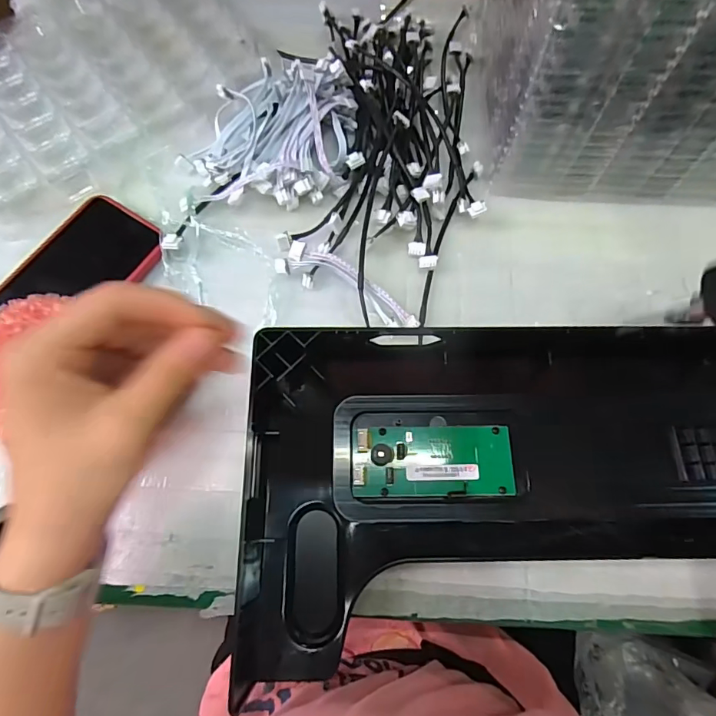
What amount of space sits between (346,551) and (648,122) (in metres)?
0.387

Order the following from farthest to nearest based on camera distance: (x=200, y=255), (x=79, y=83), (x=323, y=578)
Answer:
(x=79, y=83)
(x=200, y=255)
(x=323, y=578)

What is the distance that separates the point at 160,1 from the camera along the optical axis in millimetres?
445

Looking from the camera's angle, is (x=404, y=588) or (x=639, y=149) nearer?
(x=404, y=588)

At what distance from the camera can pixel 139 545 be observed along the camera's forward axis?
0.989ft

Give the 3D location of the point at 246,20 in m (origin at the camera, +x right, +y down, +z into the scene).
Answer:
(-0.106, -0.321, 0.441)

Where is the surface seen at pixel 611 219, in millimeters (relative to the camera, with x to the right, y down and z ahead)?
(217, -119, 398)

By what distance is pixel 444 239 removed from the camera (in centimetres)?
38.8

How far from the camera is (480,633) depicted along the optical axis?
1.360 ft

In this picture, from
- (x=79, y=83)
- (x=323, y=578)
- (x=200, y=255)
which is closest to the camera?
(x=323, y=578)

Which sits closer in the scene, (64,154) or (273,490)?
(273,490)

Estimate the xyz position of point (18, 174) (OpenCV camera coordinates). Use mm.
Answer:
(-275, -148, 375)

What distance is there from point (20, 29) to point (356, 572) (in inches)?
22.31

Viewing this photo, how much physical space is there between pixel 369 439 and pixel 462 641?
212mm

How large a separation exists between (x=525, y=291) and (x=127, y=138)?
358 mm

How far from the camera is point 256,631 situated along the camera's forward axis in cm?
26.6

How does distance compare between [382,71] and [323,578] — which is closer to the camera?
[323,578]

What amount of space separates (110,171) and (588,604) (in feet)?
1.598

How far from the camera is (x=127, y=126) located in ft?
1.302

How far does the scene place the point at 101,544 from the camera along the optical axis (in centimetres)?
23.2

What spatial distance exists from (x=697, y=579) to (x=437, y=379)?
0.712 ft

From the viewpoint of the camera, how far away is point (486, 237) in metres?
0.386

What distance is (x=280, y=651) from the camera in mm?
268
